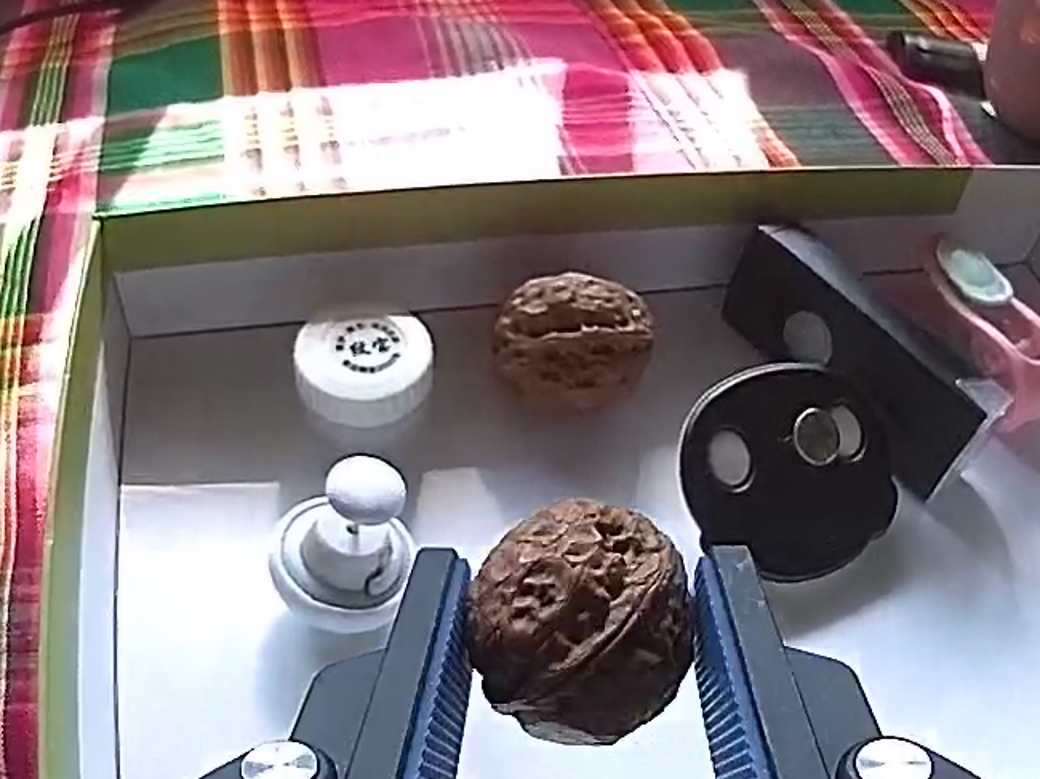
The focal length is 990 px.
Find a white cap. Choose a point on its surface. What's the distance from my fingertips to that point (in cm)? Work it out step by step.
Where the fingertips would meet: pixel (577, 581), depth: about 13.1 cm
White cap: pixel (362, 368), depth: about 18.3 cm
Forward = object depth - fingertip depth = 18.3 - 13.1 = 5.2 cm
Right of the fingertips: about -4.1 cm
Down from the fingertips: about -2.7 cm
Total distance = sqrt(forward^2 + right^2 + down^2) = sqrt(5.2^2 + (-4.1)^2 + (-2.7)^2) = 7.2 cm
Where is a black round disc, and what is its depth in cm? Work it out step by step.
Pixel: (781, 455)
Edges: (738, 374), (835, 569)
Apparent size = sqrt((835 - 738)^2 + (569 - 374)^2) = 218 px
Actual size: about 4.2 cm
Distance from the camera = focal length * actual size / apparent size = 990 * 4.2 / 218 = 19.1 cm
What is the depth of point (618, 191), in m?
0.209
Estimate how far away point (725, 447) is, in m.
0.181
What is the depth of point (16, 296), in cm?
20.8
